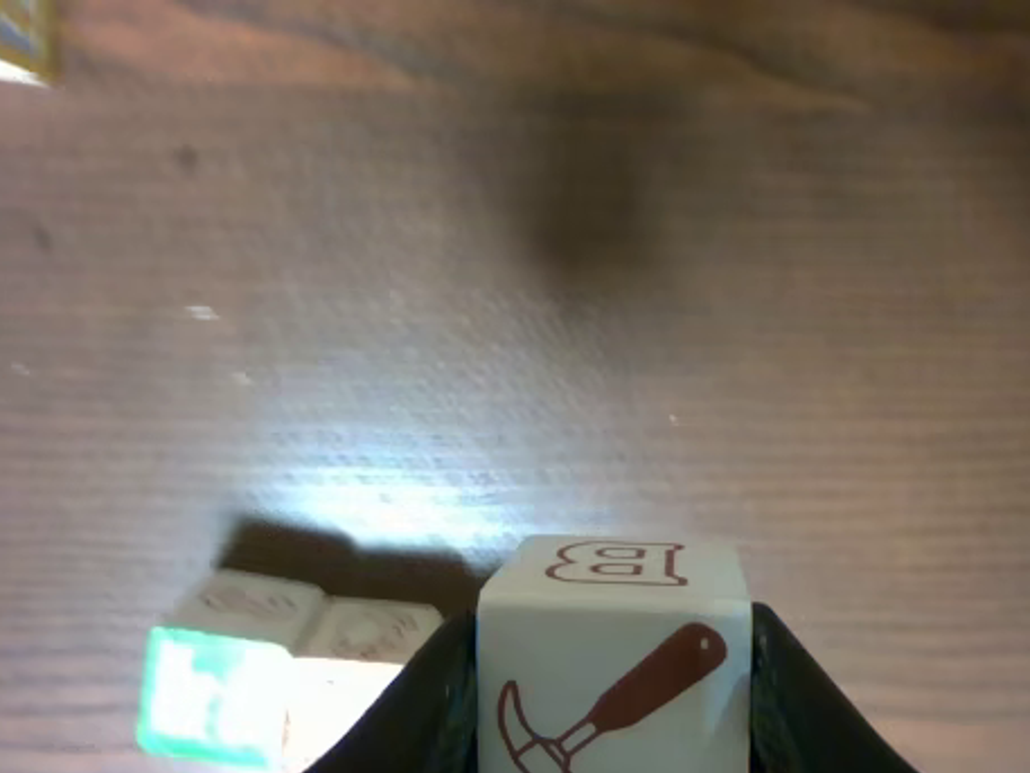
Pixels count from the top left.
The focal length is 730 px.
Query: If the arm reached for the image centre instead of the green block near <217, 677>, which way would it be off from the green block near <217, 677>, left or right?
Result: right
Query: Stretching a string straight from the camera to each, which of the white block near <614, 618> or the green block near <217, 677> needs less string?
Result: the white block
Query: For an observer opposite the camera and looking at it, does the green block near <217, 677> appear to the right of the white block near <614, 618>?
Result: yes
